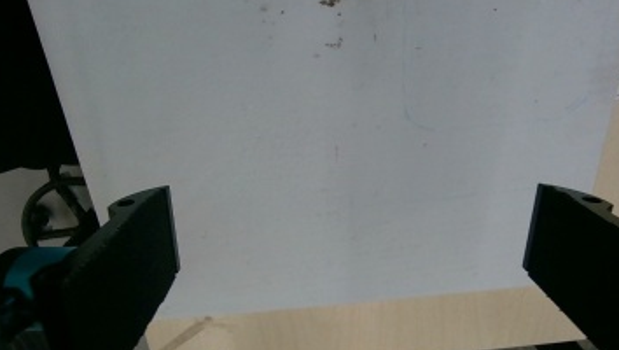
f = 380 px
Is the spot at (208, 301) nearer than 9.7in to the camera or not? no
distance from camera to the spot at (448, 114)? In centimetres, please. Depth: 35.3cm.
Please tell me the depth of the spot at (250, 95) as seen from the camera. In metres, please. Roughly 0.335m.
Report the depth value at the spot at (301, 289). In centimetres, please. It's roughly 42.1cm from the lens.
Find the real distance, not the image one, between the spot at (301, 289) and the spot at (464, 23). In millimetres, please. Estimated: 308mm.
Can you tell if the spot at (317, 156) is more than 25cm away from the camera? yes
